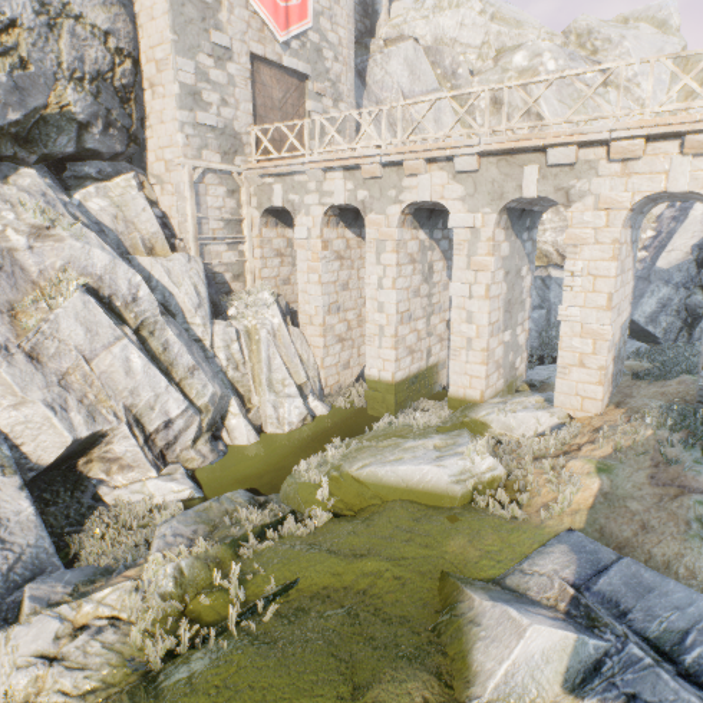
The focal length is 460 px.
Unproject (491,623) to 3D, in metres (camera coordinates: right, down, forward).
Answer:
(1.71, 3.27, 5.58)

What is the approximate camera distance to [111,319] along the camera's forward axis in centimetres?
1158

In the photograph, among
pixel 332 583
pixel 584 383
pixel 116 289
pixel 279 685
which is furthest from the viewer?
pixel 116 289

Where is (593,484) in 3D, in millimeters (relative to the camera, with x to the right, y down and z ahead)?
(4453, 2424, 8217)

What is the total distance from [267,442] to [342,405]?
3.10 meters

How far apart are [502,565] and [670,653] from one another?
2.30 meters

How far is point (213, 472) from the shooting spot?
12.5m

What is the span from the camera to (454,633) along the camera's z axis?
578 centimetres

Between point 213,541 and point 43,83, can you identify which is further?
point 43,83

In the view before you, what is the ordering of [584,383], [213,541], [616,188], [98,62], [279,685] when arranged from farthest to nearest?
[98,62] > [584,383] > [616,188] > [213,541] > [279,685]

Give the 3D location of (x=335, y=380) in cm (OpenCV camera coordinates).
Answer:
(-54, 105, 1706)

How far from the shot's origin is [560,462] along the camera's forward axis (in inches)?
350

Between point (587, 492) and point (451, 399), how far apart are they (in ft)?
18.5

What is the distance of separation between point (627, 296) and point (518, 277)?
307 cm

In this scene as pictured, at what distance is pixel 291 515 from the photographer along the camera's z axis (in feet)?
29.7

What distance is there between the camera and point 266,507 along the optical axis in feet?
35.4

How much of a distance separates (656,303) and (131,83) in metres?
22.5

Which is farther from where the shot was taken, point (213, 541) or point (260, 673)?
point (213, 541)

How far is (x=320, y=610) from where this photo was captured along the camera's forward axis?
6.77 metres

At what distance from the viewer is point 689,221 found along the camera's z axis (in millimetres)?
20851

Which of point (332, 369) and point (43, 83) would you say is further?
point (332, 369)

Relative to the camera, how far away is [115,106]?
14.5 m

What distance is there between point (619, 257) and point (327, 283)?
9.09 meters
